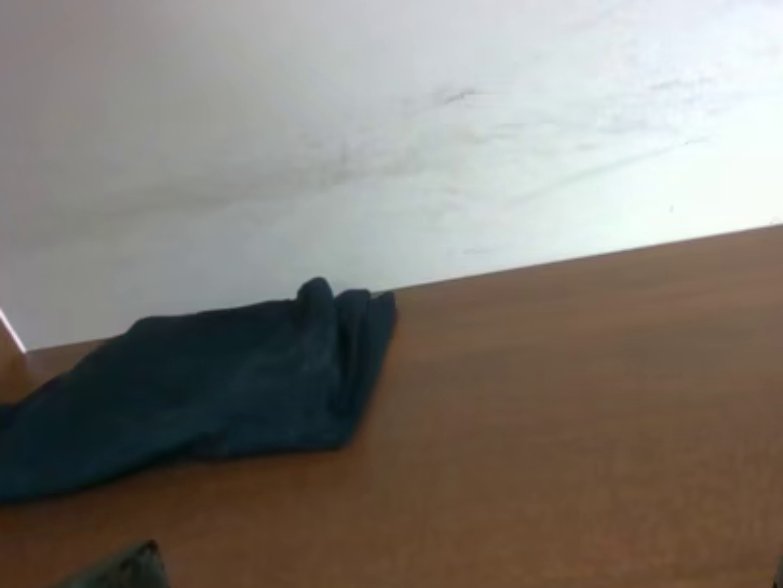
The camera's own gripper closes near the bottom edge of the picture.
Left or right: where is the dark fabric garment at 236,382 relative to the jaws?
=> left
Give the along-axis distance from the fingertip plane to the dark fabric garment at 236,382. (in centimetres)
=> approximately 34.0 centimetres
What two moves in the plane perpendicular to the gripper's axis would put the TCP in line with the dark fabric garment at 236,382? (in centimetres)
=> left 18.2 centimetres and down 15.8 centimetres
